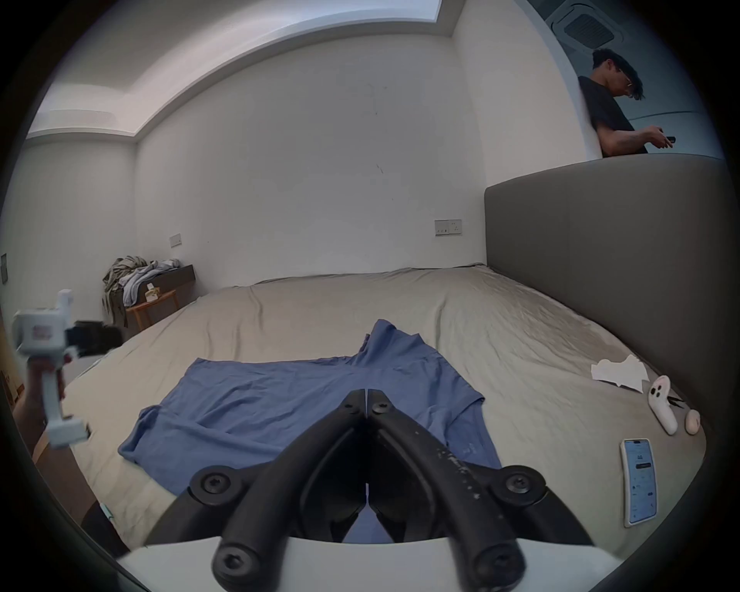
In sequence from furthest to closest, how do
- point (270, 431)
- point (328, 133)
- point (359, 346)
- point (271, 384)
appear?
1. point (328, 133)
2. point (359, 346)
3. point (271, 384)
4. point (270, 431)

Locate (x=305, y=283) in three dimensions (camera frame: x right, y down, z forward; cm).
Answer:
(-38.8, -7.9, 127.0)

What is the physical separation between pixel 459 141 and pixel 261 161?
1317 mm

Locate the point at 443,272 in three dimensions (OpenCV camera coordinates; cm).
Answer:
(42.7, -14.3, 123.6)

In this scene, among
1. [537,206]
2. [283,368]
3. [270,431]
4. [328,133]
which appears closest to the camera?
[270,431]

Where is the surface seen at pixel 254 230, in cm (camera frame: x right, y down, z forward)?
(-80.8, -46.5, 135.4)

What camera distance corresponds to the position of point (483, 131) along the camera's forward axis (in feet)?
3.278

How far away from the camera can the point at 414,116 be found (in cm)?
106.0

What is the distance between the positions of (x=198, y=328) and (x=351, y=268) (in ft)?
3.130

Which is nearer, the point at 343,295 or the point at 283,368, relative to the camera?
the point at 283,368

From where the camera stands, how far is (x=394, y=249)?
1345 mm

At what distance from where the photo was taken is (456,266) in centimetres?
134.7

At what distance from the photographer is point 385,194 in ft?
4.065

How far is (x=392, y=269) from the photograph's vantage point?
1.385 meters

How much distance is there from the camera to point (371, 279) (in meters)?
1.213

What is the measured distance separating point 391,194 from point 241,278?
123.2 cm

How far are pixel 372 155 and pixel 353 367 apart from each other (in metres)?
1.238

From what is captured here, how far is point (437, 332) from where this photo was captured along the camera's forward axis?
0.584m

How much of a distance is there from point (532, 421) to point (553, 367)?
0.173 m

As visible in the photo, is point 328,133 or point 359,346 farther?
point 328,133

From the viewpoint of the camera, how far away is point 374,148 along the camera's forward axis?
114.9 centimetres

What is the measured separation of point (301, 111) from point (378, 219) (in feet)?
3.110

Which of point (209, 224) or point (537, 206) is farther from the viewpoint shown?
point (209, 224)
